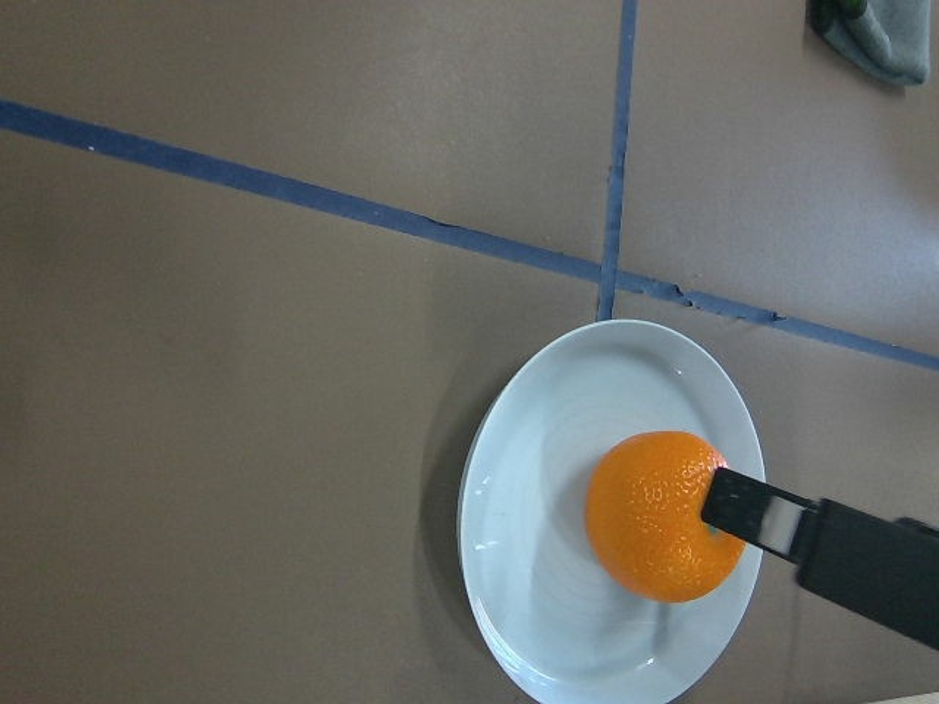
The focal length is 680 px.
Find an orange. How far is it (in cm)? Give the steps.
Position in the image: (650, 536)
Edge pixels: (643, 435), (678, 600)
Size in the image = sqrt((678 - 643)**2 + (600 - 435)**2) = 169 px
Physical size ~ 7.4 cm
Depth = focal length * physical size / size in the image = 680 * 7.4 / 169 = 29.8 cm
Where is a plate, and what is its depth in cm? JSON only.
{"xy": [575, 638], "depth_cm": 32.9}
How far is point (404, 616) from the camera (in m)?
0.291
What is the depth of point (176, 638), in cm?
25.0
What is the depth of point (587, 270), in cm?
34.5
